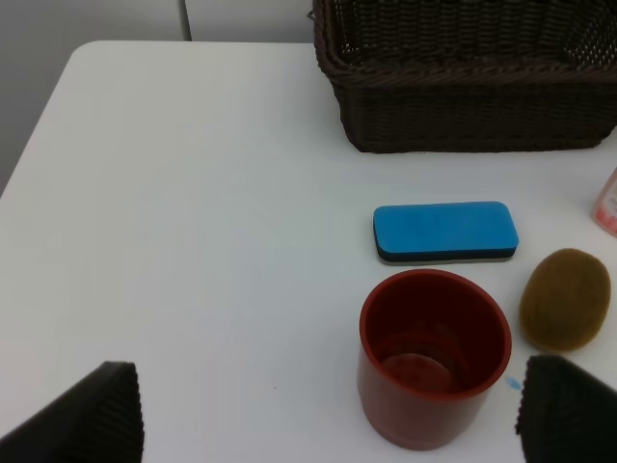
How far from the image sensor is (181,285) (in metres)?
0.462

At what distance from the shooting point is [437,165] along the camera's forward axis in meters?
0.558

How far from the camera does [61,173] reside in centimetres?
54.4

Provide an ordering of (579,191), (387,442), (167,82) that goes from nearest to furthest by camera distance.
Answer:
(387,442) < (579,191) < (167,82)

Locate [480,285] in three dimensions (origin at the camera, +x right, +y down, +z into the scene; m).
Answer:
(0.136, 0.045, 0.464)

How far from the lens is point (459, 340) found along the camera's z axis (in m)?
0.392

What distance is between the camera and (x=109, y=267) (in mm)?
473

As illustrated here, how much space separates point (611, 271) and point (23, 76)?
2.436 feet

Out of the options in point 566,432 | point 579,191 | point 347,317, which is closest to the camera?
point 566,432

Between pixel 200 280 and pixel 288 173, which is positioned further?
pixel 288 173

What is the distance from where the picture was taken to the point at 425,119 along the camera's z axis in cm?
52.7

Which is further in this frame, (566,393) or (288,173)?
(288,173)

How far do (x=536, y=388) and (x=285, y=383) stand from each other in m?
0.310

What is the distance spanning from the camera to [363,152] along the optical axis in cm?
56.7

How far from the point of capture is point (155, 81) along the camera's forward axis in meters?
0.641

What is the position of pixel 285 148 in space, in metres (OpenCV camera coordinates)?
(-0.021, -0.078, 0.572)

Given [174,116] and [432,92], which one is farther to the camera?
[174,116]

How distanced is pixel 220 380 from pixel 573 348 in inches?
9.78

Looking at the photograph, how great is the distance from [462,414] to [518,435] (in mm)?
74

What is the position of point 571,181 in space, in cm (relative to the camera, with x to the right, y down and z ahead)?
(24.2, -4.3, 54.4)

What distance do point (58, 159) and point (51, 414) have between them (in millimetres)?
510

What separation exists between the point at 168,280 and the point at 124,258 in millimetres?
44

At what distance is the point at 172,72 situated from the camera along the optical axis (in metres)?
0.652
